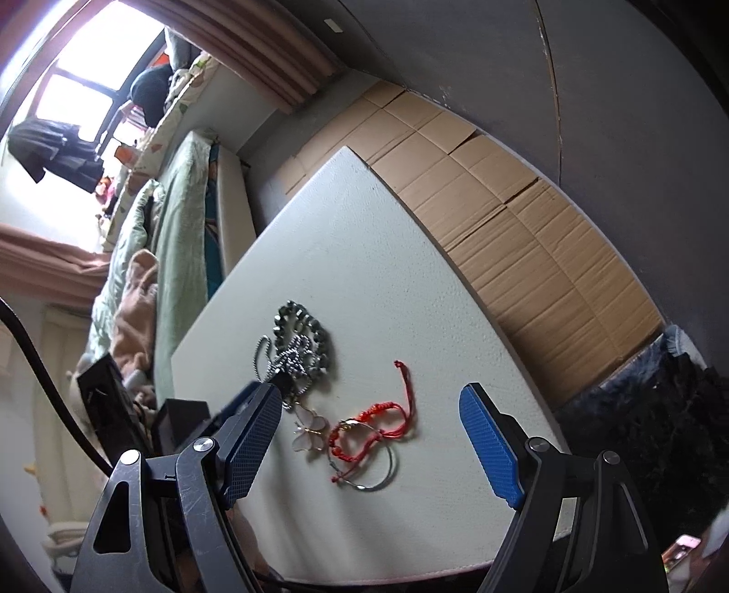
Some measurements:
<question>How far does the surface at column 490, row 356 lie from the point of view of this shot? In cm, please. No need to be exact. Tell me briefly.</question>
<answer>I'd estimate 14cm.</answer>
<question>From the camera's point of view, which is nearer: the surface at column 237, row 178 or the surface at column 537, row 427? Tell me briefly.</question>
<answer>The surface at column 537, row 427 is in front.</answer>
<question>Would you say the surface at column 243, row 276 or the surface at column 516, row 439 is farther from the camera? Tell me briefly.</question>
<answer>My answer is the surface at column 243, row 276.</answer>
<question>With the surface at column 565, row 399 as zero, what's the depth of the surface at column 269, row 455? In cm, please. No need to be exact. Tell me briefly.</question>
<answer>That's about -21cm.</answer>
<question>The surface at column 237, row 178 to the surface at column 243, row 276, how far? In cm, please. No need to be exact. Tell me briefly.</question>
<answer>That's roughly 116cm.</answer>
